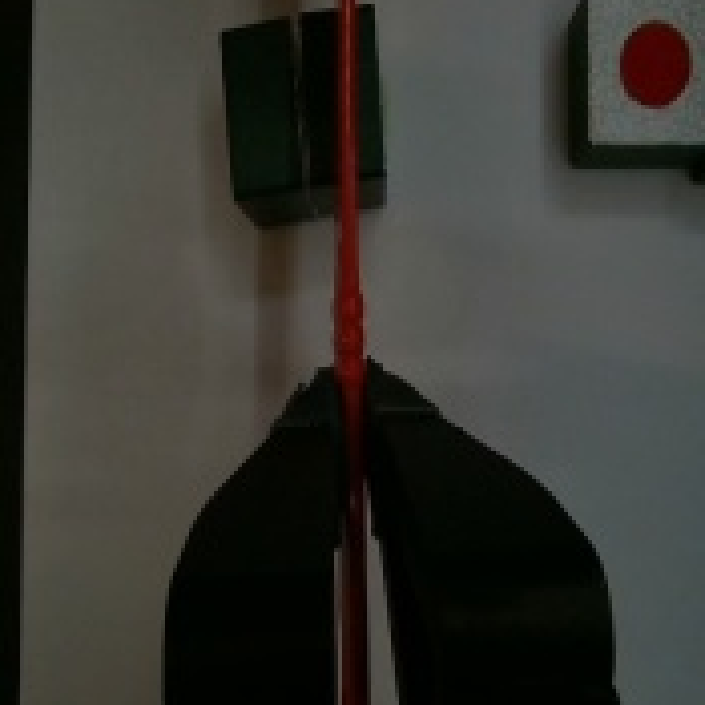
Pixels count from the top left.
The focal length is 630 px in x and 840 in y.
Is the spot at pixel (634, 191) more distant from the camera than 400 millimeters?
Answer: nope
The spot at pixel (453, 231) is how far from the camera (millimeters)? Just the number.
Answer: 201
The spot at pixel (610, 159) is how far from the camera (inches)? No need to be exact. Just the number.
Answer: 8
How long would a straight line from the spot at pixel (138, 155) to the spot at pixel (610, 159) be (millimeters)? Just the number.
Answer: 149
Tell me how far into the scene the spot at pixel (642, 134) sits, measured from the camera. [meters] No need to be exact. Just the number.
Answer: 0.18
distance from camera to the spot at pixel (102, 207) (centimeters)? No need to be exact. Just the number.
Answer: 21
